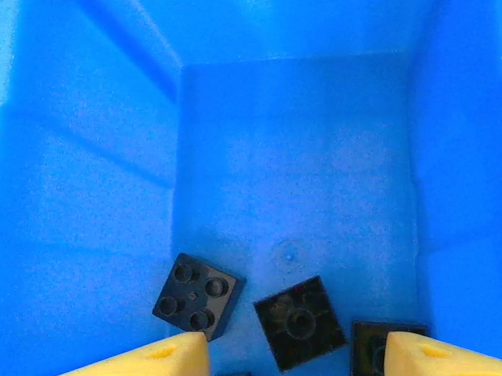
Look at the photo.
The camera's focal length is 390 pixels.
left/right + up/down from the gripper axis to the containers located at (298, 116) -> 0.3 cm right, 2.3 cm up
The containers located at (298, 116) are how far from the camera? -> 21.4 cm
